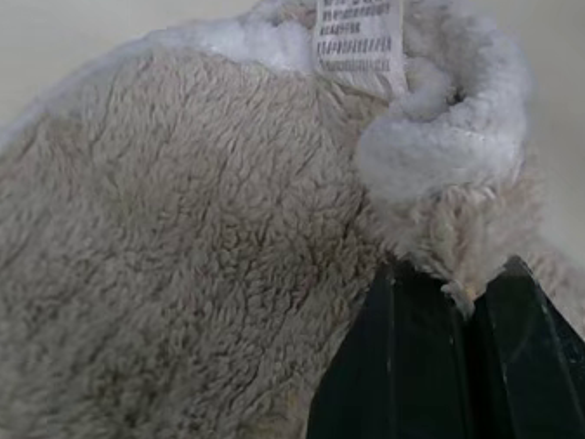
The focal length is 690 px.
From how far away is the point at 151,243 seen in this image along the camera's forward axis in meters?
0.108

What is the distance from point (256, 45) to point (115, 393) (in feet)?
0.230

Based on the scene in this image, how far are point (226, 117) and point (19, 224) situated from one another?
0.120 feet

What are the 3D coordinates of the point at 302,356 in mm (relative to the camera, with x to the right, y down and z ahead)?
(2, 19, 96)

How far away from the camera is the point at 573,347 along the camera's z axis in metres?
0.068

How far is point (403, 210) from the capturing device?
0.078 m

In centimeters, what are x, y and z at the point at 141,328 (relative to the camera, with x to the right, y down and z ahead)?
(-2.1, 1.5, 9.9)

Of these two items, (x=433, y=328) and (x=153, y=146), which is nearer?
(x=433, y=328)

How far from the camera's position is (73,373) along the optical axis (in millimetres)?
95

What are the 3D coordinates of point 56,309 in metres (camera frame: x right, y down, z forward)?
(-0.033, 0.013, 0.101)

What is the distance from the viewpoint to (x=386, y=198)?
8.2 cm

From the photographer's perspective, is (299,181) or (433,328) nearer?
(433,328)

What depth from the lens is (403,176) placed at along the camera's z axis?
7.9 centimetres

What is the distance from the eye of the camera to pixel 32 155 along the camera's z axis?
4.49 inches

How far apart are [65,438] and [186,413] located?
0.015 meters

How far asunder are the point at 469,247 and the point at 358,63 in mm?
40

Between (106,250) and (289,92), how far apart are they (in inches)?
1.63

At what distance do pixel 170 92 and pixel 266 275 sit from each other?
0.127ft

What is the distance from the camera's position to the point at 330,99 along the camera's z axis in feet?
0.341

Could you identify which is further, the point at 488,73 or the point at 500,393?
the point at 488,73

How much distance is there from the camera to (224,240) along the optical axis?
0.353 ft
